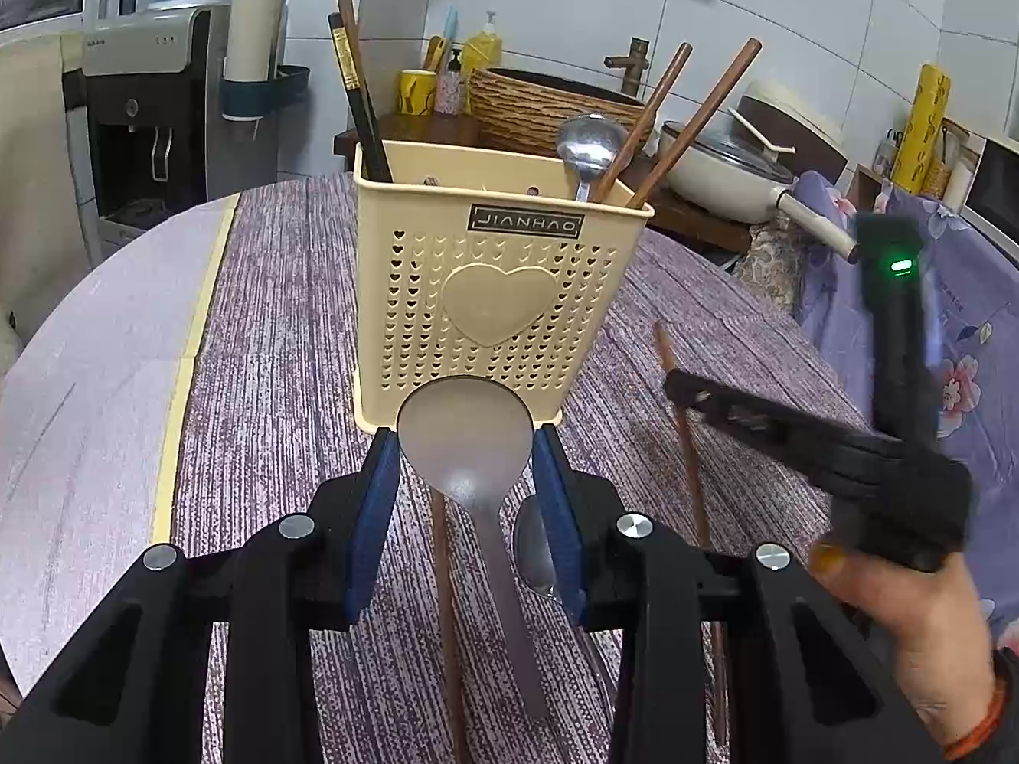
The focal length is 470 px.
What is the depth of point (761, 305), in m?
0.501
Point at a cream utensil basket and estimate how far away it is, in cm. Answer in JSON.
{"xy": [485, 272], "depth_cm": 21.3}
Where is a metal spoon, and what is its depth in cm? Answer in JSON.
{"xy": [590, 142], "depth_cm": 25.5}
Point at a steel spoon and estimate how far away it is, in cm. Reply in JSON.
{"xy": [463, 428], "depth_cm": 12.6}
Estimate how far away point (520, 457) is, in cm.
12.4
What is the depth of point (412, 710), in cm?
14.5
